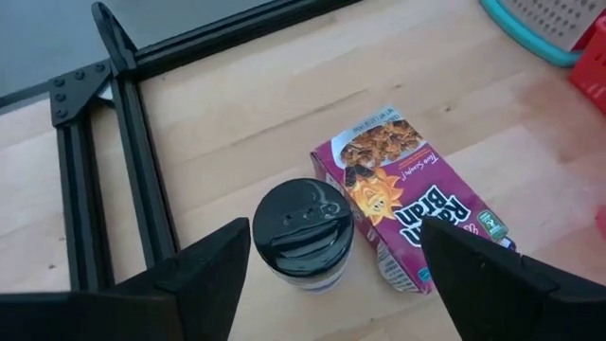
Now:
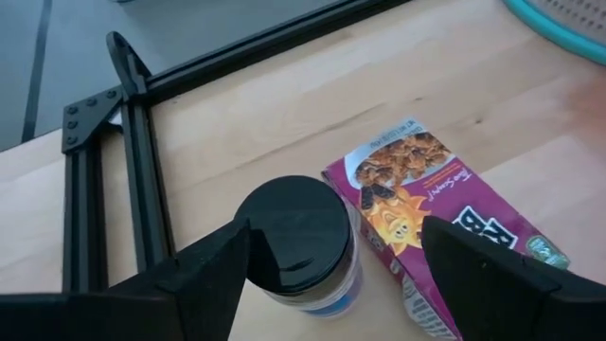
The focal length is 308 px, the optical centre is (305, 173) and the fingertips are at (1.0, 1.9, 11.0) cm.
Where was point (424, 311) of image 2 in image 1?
[394, 270]
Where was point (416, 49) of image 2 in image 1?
[398, 38]
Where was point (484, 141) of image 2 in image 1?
[451, 128]
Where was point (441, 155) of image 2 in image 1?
[414, 141]
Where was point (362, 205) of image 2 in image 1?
[346, 182]
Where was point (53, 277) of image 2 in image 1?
[53, 244]
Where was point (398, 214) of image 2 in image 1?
[376, 191]
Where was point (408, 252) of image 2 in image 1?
[384, 222]
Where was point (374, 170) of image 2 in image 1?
[357, 153]
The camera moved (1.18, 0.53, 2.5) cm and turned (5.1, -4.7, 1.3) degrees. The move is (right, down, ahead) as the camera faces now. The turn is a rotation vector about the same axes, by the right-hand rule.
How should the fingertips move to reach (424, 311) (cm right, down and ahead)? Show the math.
In image 1: (394, 270)
Lens distortion: small
Corrected for the turn = (394, 270) rotated by (-5.1, 4.7, -1.3) degrees = (428, 302)
Shift in y = 302 - 311 = -9 px, too small to triangulate
Estimated depth ≈ 16.2 cm
Right of the camera = (x - centre x) · depth / focal length = (424 - 305) · 16.2 / 308 = 6.3 cm
Down from the camera = (y - centre y) · depth / focal length = (311 - 173) · 16.2 / 308 = 7.3 cm
From the fingertips = (right, down, depth) - fingertips = (6.3, 7.3, 16.2) - (1.0, 1.9, 11.0) = (5.3, 5.4, 5.2) cm
Would closing now pinch that exact spot? no
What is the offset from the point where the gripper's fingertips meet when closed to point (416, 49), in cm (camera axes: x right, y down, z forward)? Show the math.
In image 1: (398, 38)
Lens distortion: small
Corrected for the turn = (398, 38) rotated by (-5.1, 4.7, -1.3) degrees = (420, 64)
Shift in y = 64 - 49 = 15 px
Pixels from centre = 64 - 173 = -109 px
Depth = (focal length · move down - pixels from centre · move ahead) / shift = (308 · 0.53 - (-109) · 2.5) / 15 = (163.24 - (-272.5)) / 15 = 435.74 / 15 = 29.0 cm
Right of the camera = (x - centre x) · depth / focal length = (416 - 305) · 29.0 / 308 = 10.5 cm
Down from the camera = (y - centre y) · depth / focal length = (49 - 173) · 29.0 / 308 = -11.7 cm
From the fingertips = (right, down, depth) - fingertips = (10.5, -11.7, 29.0) - (1.0, 1.9, 11.0) = (9.5, -13.6, 18.0) cm
Would closing now pinch that exact spot? no
